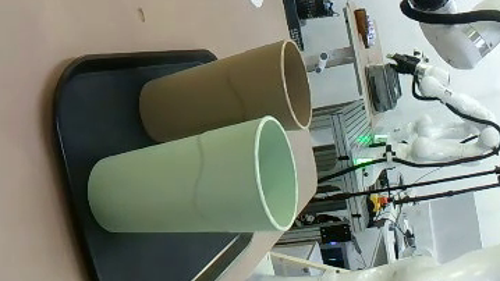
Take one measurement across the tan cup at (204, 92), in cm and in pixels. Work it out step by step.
Actual size ≈ 16.6 cm
Edges: (140, 98), (308, 84)
Apparent size = sqrt((308 - 140)^2 + (98 - 84)^2) = 169 px
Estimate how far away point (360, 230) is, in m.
2.615
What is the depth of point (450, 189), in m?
2.772
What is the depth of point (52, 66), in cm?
36.9
